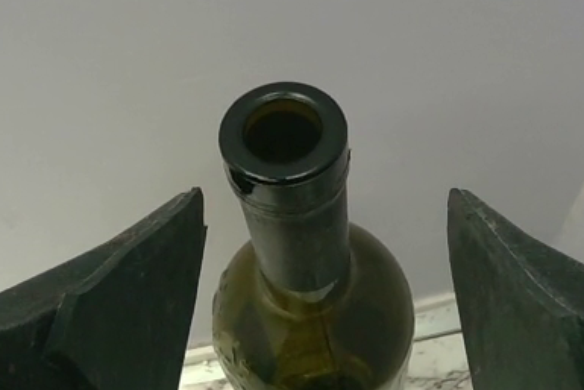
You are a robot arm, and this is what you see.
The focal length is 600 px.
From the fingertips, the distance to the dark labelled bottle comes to 5 cm.
